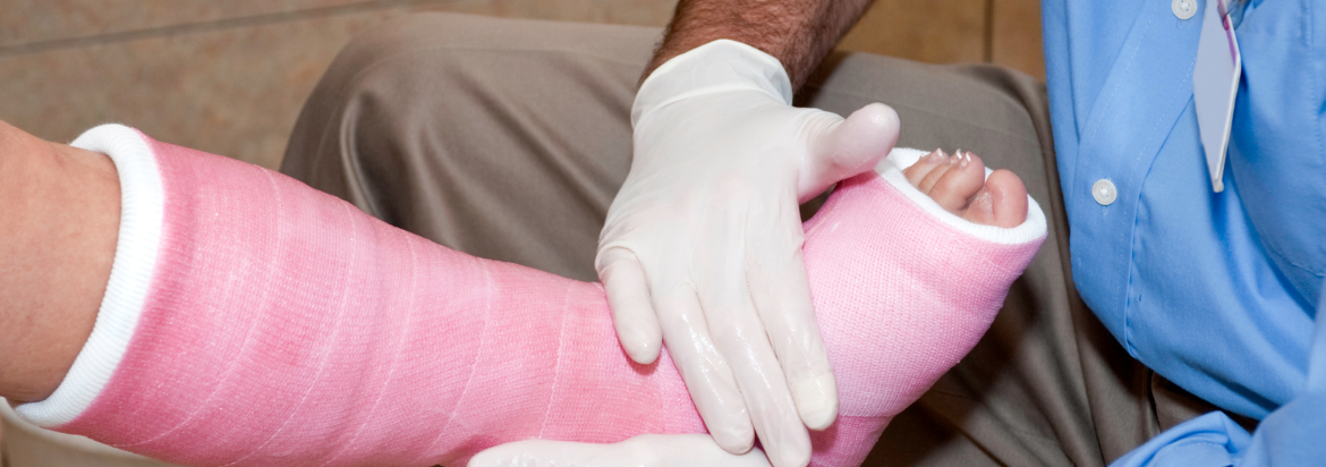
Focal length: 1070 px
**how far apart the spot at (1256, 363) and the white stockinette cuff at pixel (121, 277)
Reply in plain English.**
Straight-line distance, the spot at (1256, 363) to the white stockinette cuff at pixel (121, 277): 0.559 metres.

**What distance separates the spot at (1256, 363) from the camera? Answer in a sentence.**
In camera coordinates, the spot at (1256, 363) has a depth of 0.558 metres.

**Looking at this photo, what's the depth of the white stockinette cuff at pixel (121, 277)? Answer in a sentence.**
The distance from the camera to the white stockinette cuff at pixel (121, 277) comes out to 0.481 metres.

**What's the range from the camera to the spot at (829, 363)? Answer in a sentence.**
Measured from the camera, the spot at (829, 363) is 0.581 metres away.

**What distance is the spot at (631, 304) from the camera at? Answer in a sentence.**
In camera coordinates, the spot at (631, 304) has a depth of 0.604 metres.

